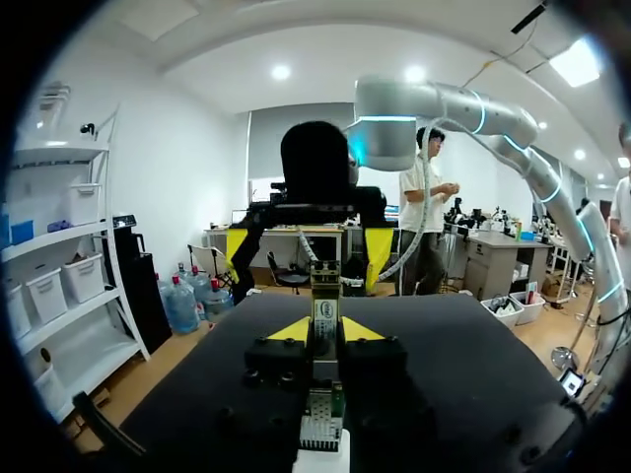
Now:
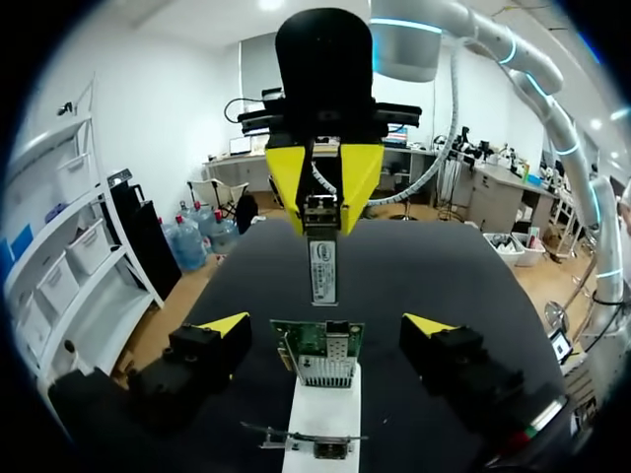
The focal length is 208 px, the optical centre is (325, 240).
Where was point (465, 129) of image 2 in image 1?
[458, 200]
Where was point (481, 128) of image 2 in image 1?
[473, 197]
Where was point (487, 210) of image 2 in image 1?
[483, 277]
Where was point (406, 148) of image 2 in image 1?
[398, 226]
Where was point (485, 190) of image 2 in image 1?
[480, 258]
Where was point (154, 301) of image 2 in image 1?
[140, 351]
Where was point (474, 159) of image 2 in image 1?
[468, 229]
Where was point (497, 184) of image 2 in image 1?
[491, 250]
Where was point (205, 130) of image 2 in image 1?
[210, 197]
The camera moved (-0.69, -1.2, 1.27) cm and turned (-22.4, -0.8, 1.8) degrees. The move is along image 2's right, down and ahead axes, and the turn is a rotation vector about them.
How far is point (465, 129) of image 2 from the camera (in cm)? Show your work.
Match in image 1: (458, 200)
Lens distortion: too large to triangulate
Estimated depth: about 152.3 cm
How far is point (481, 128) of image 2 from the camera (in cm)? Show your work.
Match in image 1: (473, 197)
Lens distortion: too large to triangulate
Estimated depth: about 204.5 cm
